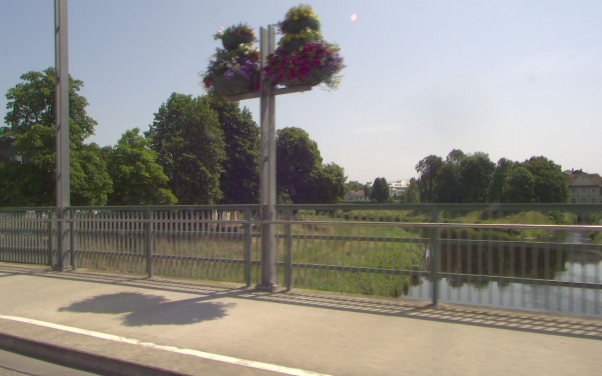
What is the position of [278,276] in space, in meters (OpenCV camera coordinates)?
(-0.37, 1.32, 6.71)

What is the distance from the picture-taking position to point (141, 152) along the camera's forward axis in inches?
1598

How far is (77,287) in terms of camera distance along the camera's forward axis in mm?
6862

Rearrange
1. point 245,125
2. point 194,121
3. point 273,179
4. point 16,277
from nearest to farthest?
point 273,179, point 16,277, point 194,121, point 245,125

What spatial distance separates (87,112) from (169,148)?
1234 cm

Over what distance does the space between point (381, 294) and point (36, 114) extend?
105 feet

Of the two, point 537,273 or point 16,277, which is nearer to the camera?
point 537,273

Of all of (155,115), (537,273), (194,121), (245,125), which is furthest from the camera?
(245,125)

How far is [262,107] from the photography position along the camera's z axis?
6.79m

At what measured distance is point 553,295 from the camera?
5384mm

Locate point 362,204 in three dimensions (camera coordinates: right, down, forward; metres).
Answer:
(0.85, 0.23, 6.21)

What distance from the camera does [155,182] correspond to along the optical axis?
136 feet

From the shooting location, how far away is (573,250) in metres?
5.33

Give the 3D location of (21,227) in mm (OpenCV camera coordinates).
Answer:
(-6417, 863, 9329)

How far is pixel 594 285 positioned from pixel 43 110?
3579cm

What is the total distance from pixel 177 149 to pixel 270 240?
42.2 metres

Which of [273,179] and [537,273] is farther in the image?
[273,179]

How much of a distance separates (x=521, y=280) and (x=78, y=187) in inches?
1284

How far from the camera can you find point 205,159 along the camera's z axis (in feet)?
163

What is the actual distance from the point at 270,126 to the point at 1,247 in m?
7.55

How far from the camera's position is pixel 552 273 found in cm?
539

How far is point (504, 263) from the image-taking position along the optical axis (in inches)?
216

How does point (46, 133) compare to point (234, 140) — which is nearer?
point (46, 133)
